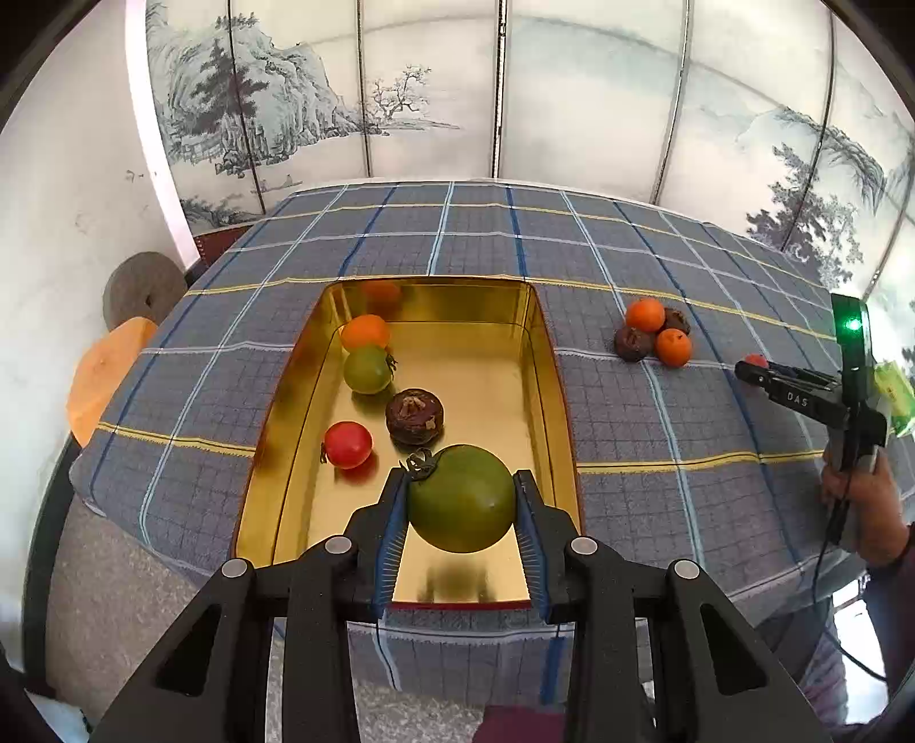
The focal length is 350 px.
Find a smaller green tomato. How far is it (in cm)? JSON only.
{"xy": [370, 367], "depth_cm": 24.0}
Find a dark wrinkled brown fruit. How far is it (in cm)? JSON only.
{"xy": [414, 414], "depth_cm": 22.1}
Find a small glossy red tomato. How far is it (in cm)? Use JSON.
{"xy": [347, 439], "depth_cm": 20.6}
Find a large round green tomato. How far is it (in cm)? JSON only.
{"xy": [462, 509], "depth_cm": 9.8}
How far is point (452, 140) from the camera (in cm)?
84.9
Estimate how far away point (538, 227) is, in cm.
45.1
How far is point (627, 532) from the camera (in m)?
0.192
